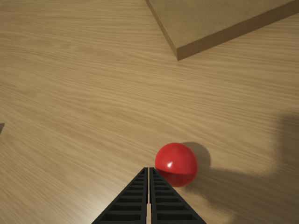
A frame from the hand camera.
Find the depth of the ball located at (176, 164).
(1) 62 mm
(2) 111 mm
2
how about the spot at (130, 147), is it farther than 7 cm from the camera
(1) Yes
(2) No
1
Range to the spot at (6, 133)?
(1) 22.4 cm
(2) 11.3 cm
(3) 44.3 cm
1
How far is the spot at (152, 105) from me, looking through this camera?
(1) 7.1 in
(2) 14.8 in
1
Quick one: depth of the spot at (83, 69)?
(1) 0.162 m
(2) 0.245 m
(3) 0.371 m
2
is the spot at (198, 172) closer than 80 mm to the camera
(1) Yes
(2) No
2
